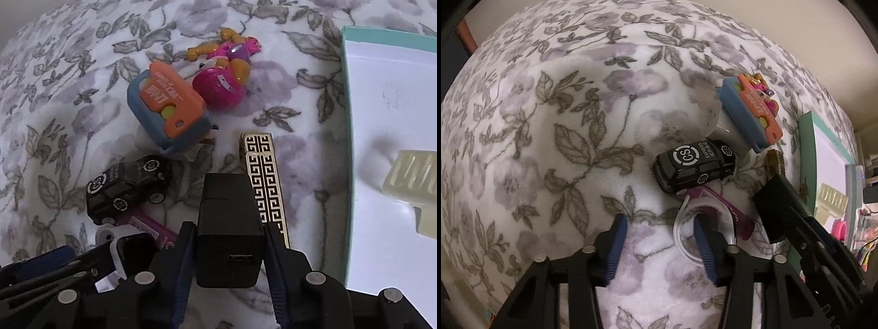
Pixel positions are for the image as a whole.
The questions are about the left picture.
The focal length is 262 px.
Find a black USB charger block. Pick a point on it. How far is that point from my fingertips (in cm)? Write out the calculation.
Where the fingertips would meet: pixel (228, 232), depth ≈ 12.9 cm
Black USB charger block: pixel (228, 230), depth ≈ 10.4 cm
Ahead = object depth − fingertip depth = 10.4 − 12.9 = -2.5 cm
Right of the fingertips ≈ 0.0 cm
Down from the fingertips ≈ -0.8 cm
Straight-line distance = √(ahead² + right² + down²) = √((-2.5)² + 0.0² + (-0.8)²) = 2.6 cm
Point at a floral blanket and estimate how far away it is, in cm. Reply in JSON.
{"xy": [61, 99], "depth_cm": 27.2}
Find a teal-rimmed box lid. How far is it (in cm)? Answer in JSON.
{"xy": [349, 124], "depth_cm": 14.5}
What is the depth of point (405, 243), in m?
0.129
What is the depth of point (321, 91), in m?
0.188
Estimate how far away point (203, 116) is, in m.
0.152
